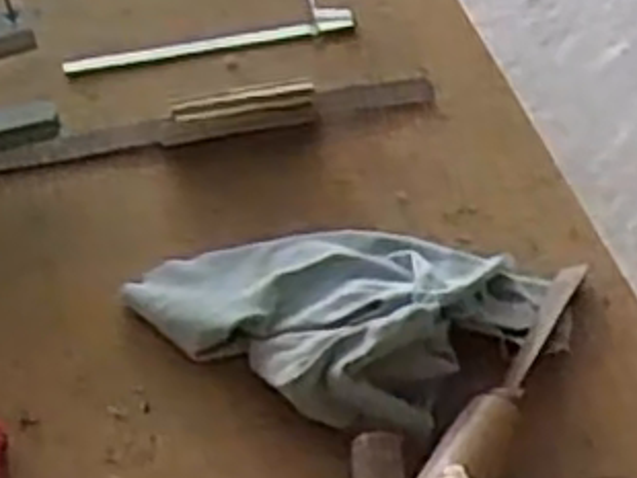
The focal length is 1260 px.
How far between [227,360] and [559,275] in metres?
0.196

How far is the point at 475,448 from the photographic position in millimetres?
591

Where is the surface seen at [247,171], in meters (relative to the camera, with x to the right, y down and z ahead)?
(-0.042, -0.040, 0.758)

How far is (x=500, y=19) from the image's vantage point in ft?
5.274

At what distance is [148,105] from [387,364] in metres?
0.250

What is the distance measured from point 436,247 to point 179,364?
0.163m

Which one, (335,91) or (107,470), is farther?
(335,91)

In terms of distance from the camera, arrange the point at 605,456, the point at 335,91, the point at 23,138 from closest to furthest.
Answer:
the point at 605,456, the point at 23,138, the point at 335,91

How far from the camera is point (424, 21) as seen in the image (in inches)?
33.26

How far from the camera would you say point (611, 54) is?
1.582m

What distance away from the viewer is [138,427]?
0.653 metres

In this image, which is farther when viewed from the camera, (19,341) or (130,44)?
(130,44)

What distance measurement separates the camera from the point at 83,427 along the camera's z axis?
2.142 feet

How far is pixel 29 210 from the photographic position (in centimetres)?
73.6

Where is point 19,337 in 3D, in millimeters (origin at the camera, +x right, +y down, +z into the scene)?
(-161, 53, 678)

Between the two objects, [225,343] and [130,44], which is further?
[130,44]

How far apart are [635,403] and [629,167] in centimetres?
86.8

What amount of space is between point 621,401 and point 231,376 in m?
0.210

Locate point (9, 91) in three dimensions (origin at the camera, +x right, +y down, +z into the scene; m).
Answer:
(-0.188, -0.090, 0.775)

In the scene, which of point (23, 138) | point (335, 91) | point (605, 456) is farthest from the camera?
point (335, 91)

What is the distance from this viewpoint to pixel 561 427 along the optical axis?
2.120 feet

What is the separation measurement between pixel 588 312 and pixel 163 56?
320 millimetres

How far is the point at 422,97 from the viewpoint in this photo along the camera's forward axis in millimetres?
808
